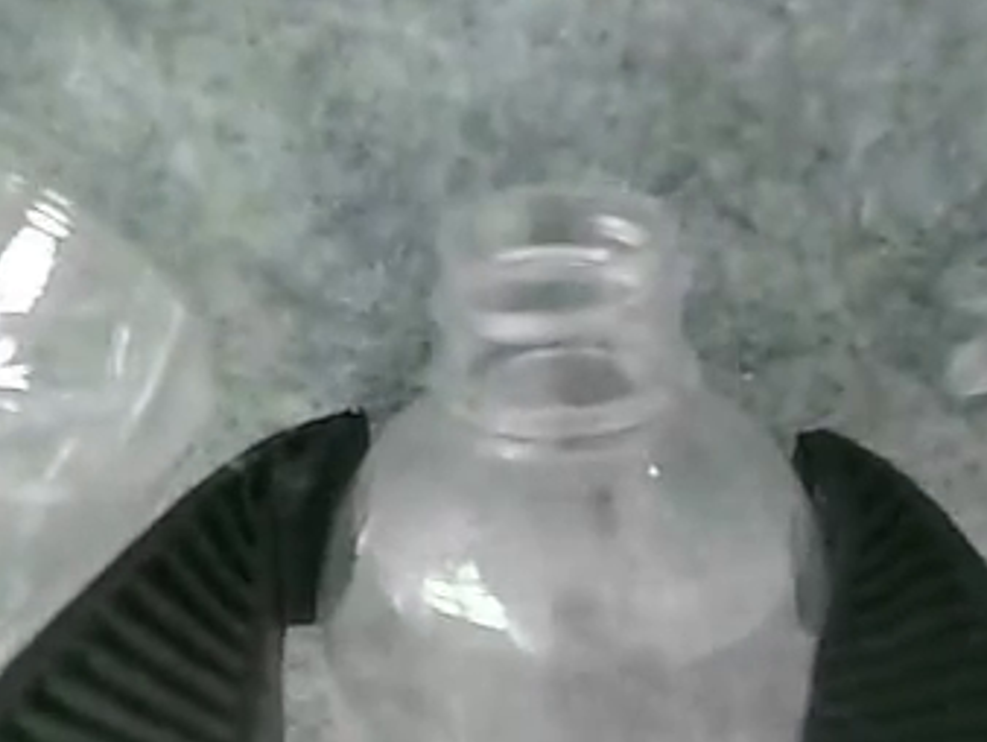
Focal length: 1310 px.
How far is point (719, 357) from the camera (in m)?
0.127
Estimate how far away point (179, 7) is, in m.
0.116
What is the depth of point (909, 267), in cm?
12.7
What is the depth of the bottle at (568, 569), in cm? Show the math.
True size ≈ 4.3 cm
Opposite edges: (325, 569), (819, 569)
Size in pixels = 819 - 325 = 494 px
Depth = focal length * true size / size in pixels = 1310 * 4.3 / 494 = 11.4 cm
